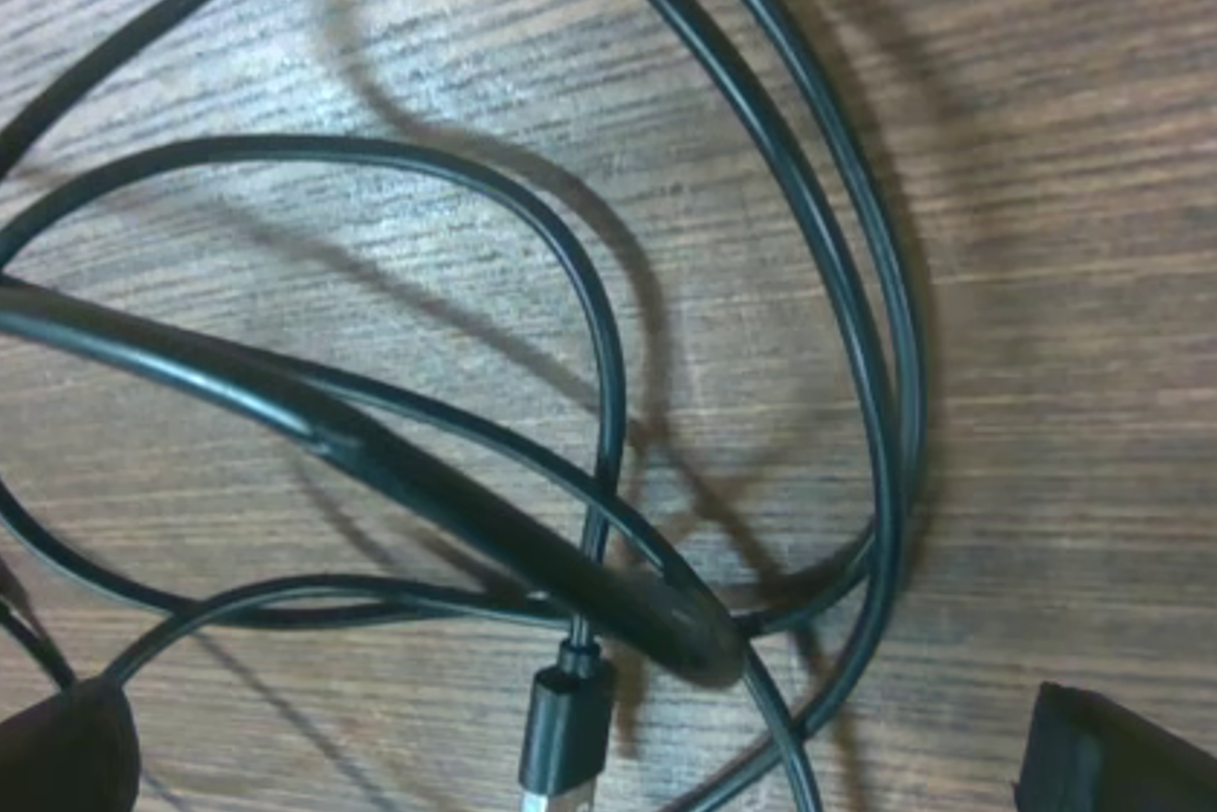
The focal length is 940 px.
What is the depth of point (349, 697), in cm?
16.9
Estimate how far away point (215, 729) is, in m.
0.189
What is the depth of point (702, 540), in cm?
12.9
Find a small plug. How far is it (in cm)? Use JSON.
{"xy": [575, 688], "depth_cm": 12.9}
